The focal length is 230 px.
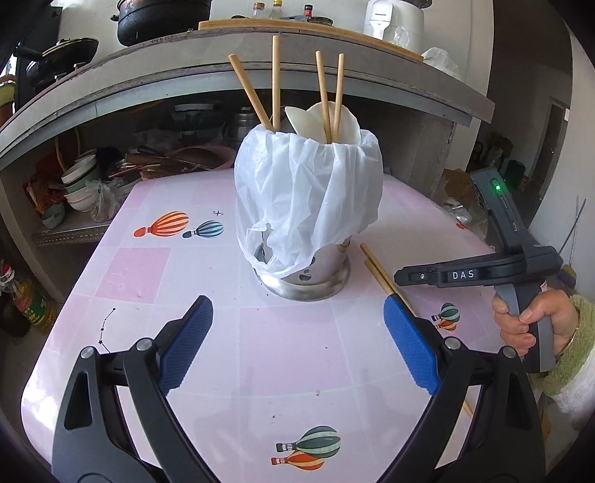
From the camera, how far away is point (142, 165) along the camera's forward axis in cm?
50.4

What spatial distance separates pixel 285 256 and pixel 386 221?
0.858ft

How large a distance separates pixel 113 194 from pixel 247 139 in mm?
572

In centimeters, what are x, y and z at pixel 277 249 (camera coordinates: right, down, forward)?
(-1.7, 1.1, 17.6)

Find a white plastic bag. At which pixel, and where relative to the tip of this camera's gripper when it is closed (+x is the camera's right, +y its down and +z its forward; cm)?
(309, 193), offset (0.7, -6.2, 1.6)

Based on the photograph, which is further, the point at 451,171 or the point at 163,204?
the point at 451,171

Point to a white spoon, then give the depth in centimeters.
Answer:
(317, 114), 20.5 centimeters

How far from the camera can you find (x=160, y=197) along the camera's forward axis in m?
0.367

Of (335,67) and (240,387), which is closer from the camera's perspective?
(240,387)

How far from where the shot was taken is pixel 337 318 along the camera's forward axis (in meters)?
0.226

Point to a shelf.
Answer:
[75, 223]

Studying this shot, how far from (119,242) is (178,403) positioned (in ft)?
0.867

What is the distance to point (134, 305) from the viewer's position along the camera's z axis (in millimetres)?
203

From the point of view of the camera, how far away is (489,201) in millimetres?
139

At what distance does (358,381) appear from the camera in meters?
0.172

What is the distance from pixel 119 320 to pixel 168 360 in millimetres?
196

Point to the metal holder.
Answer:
(311, 271)

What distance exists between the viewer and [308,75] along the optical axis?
1.134ft

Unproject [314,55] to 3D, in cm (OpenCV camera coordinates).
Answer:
(2.6, -29.9, 29.1)

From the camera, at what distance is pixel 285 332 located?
0.689 ft

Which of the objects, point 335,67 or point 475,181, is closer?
point 475,181
